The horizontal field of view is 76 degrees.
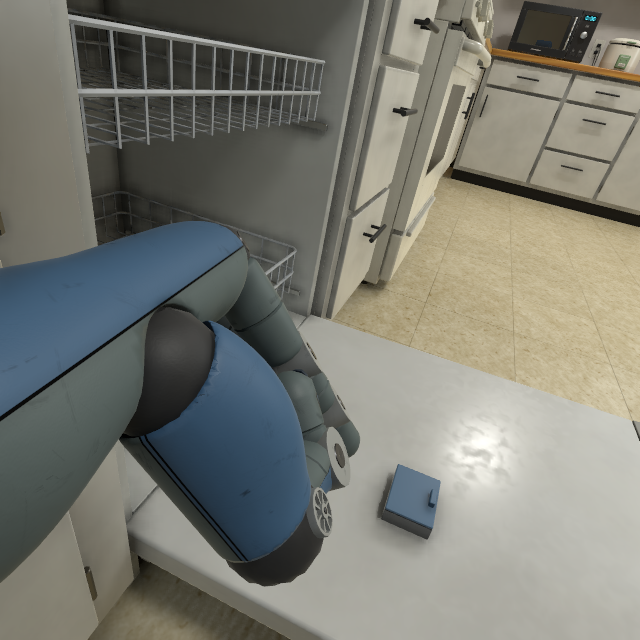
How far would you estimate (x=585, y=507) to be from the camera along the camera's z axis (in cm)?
61.7

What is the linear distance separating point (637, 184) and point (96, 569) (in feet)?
12.220

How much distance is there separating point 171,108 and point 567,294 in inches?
71.06

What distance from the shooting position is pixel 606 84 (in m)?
2.737

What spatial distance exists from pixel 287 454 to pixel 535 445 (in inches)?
28.36

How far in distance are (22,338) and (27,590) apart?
35.8 centimetres

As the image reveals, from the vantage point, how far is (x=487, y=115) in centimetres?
306.1

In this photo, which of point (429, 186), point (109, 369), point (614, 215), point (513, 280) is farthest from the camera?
point (614, 215)

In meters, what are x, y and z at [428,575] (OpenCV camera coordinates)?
(0.132, 0.311, 0.500)

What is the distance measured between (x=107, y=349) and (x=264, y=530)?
0.075 meters

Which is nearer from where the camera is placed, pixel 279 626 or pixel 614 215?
pixel 279 626

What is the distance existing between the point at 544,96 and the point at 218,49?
9.776 ft

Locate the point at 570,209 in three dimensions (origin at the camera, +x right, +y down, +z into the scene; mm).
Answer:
(1951, -861, 3199)

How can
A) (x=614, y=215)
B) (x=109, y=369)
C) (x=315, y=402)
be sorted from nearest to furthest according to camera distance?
(x=109, y=369), (x=315, y=402), (x=614, y=215)

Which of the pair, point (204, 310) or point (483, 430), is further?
point (483, 430)

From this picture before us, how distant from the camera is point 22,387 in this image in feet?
0.239

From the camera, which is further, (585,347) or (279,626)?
(585,347)

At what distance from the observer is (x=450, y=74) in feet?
3.570

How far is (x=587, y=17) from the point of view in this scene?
104.81 inches

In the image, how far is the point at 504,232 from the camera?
7.746ft

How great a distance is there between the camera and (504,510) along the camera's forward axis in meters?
0.593

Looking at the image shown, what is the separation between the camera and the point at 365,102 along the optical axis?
743 millimetres

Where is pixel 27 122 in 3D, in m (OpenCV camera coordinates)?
(-0.155, -0.104, 0.217)
